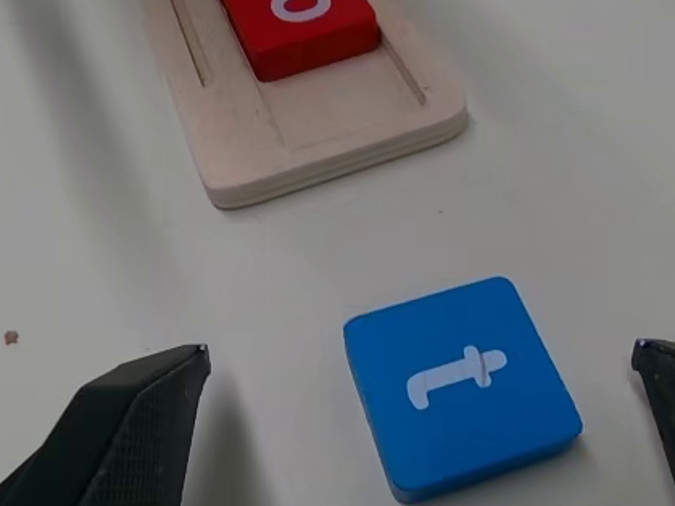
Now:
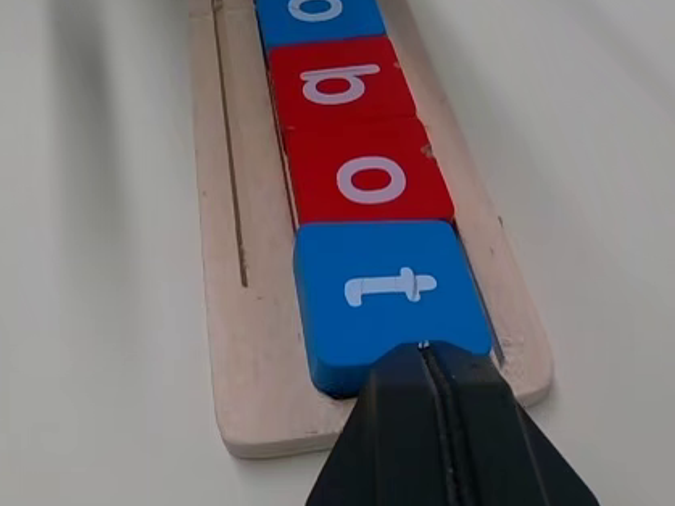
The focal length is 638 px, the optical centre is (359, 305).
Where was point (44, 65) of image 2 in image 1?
[21, 26]
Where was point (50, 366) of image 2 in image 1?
[117, 287]
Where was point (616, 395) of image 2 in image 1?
[631, 210]
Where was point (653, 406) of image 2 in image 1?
[664, 213]
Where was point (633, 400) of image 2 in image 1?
[647, 211]
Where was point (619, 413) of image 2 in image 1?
[637, 224]
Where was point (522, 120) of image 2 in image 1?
out of view
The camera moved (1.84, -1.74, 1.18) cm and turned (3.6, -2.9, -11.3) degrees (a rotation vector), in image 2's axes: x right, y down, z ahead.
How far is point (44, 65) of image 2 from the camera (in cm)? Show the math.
In image 1: (21, 26)
Lens distortion: small
Corrected for the turn = (21, 26) rotated by (-3.6, 2.9, 11.3) degrees = (123, 24)
Shift in x = 123 − 44 = 79 px
Pixels from centre = 123 − 359 = -236 px
Depth = (focal length × move right − pixels from centre × move ahead) ÷ shift = (638 × 1.84 − (-236) × 1.18) ÷ 79 = (1173.92 − (-278.48)) ÷ 79 = 1452.4 ÷ 79 = 18.4 cm
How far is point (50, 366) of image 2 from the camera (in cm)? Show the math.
In image 1: (117, 287)
Lens distortion: small
Corrected for the turn = (117, 287) rotated by (-3.6, 2.9, 11.3) degrees = (158, 284)
Shift in x = 158 − 50 = 108 px
Pixels from centre = 158 − 359 = -201 px
Depth = (focal length × move right − pixels from centre × move ahead) ÷ shift = (638 × 1.84 − (-201) × 1.18) ÷ 108 = (1173.92 − (-237.18)) ÷ 108 = 1411.1 ÷ 108 = 13.1 cm
